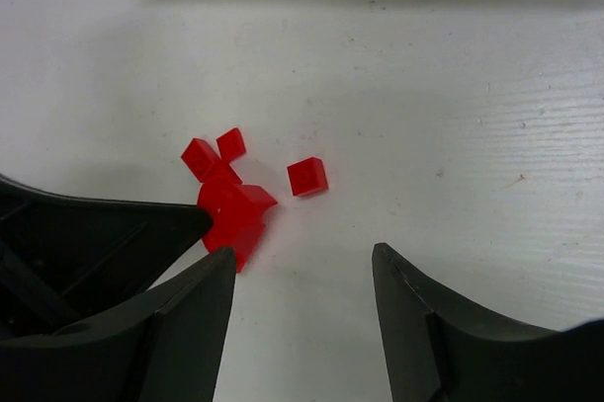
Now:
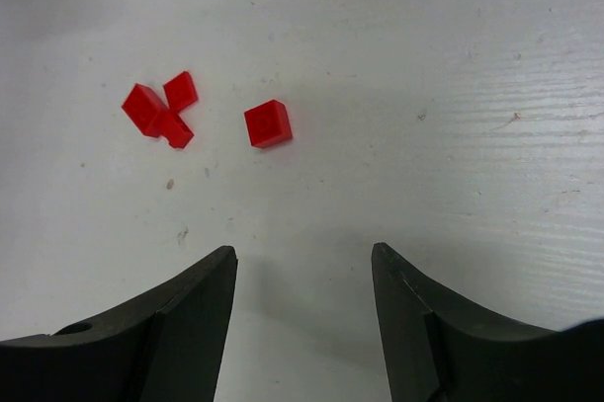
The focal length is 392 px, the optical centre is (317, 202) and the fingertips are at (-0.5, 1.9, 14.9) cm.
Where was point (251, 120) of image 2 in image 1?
[293, 174]
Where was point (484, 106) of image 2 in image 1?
[494, 167]
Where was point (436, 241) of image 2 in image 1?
[453, 282]
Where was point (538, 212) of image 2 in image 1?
[541, 261]
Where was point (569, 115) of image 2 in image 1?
[568, 177]
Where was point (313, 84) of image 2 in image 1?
[346, 142]
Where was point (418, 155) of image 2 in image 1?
[437, 207]
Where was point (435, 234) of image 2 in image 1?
[452, 276]
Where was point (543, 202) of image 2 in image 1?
[546, 252]
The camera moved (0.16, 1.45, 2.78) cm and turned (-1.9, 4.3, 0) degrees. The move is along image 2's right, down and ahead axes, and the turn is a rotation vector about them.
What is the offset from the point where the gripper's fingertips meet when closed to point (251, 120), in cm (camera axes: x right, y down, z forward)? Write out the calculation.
Match in image 1: (293, 174)
Lens distortion: small
Without the rotation = (293, 174) rotated by (1.9, -4.3, 0) degrees = (263, 161)
Parallax in y = 161 − 120 = 41 px
Pixels from centre = 161 − 202 = -41 px
Depth = (focal length × move down − pixels from centre × move ahead) ÷ parallax = (392 × 1.45 − (-41) × 2.78) ÷ 41 = (568.4 − (-113.98)) ÷ 41 = 682.38 ÷ 41 = 16.6 cm
Right of the camera = (x − centre x) × depth ÷ focal length = (251 − 317) × 16.6 ÷ 392 = -2.8 cm
Down from the camera = (y − centre y) × depth ÷ focal length = (120 − 202) × 16.6 ÷ 392 = -3.5 cm
From the fingertips = (right, down, depth) − fingertips = (-2.8, -3.5, 16.6) − (-0.5, 1.9, 14.9) = (-2.3, -5.4, 1.7) cm
If I closed now, would that point be between the fingertips? no
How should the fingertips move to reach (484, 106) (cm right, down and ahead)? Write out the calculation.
Match in image 1: (494, 167)
Lens distortion: small
Without the rotation = (494, 167) rotated by (1.9, -4.3, 0) degrees = (460, 155)
Parallax in y = 155 − 106 = 49 px
Pixels from centre = 155 − 202 = -47 px
Depth = (focal length × move down − pixels from centre × move ahead) ÷ parallax = (392 × 1.45 − (-47) × 2.78) ÷ 49 = (568.4 − (-130.66)) ÷ 49 = 699.06 ÷ 49 = 14.3 cm
Right of the camera = (x − centre x) × depth ÷ focal length = (484 − 317) × 14.3 ÷ 392 = 6.1 cm
Down from the camera = (y − centre y) × depth ÷ focal length = (106 − 202) × 14.3 ÷ 392 = -3.5 cm
From the fingertips = (right, down, depth) − fingertips = (6.1, -3.5, 14.3) − (-0.5, 1.9, 14.9) = (6.6, -5.4, -0.6) cm
If I closed now, would that point be between the fingertips? no
